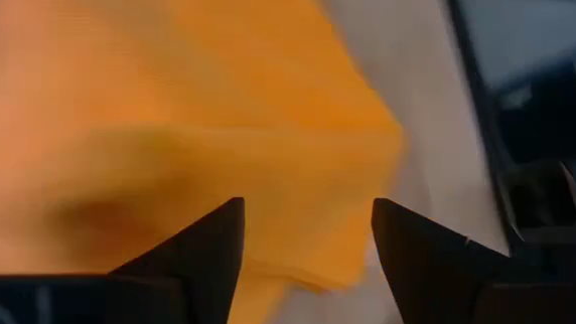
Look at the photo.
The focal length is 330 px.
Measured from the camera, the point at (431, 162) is 23.7 cm away.
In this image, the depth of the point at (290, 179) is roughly 18.8 cm.
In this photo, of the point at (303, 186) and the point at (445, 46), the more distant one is the point at (445, 46).
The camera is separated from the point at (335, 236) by 19.7 cm.
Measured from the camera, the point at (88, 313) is 3.4 cm away.
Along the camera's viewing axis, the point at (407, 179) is 22.8 cm out.
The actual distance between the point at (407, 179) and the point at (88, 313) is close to 22.1 cm.
